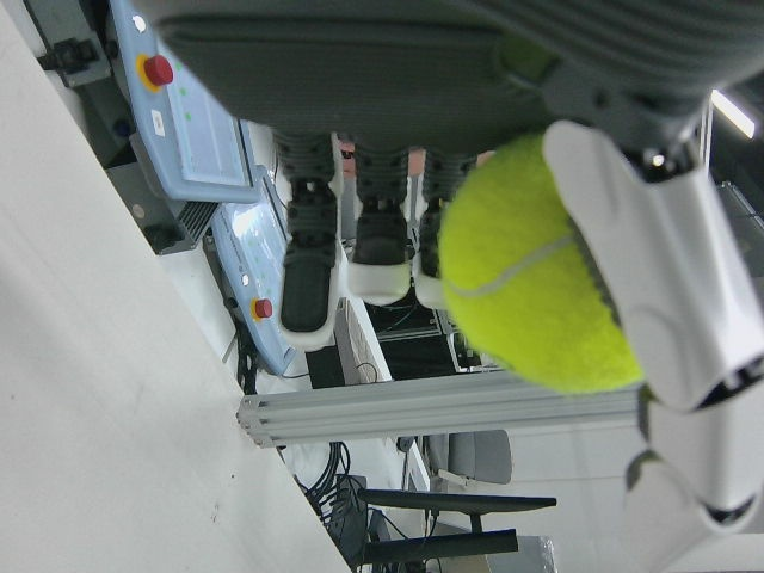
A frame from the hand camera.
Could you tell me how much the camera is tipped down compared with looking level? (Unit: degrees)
16 deg
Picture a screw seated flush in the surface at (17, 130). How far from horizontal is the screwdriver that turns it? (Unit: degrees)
90 deg
